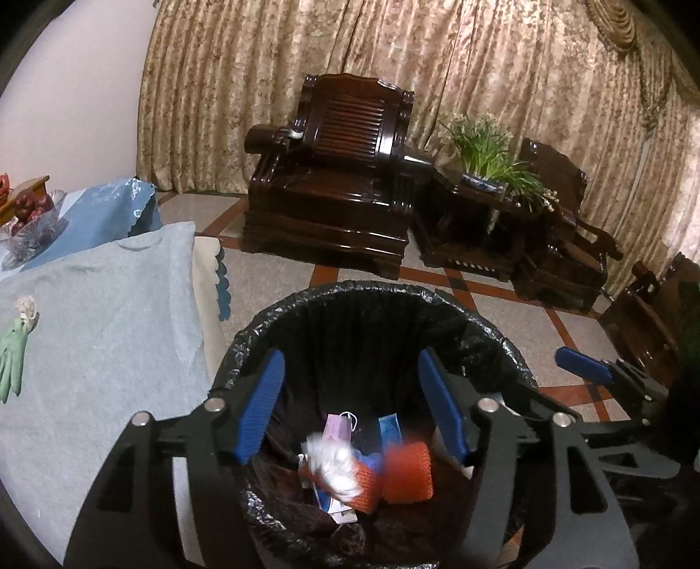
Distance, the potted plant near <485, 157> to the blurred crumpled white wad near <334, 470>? around 1.57 meters
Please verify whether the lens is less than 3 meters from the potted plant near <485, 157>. yes
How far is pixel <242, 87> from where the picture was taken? around 1.46 meters
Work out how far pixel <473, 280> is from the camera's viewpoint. around 1.49 meters
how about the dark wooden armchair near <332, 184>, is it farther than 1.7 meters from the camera no
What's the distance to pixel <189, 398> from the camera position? around 0.18 meters
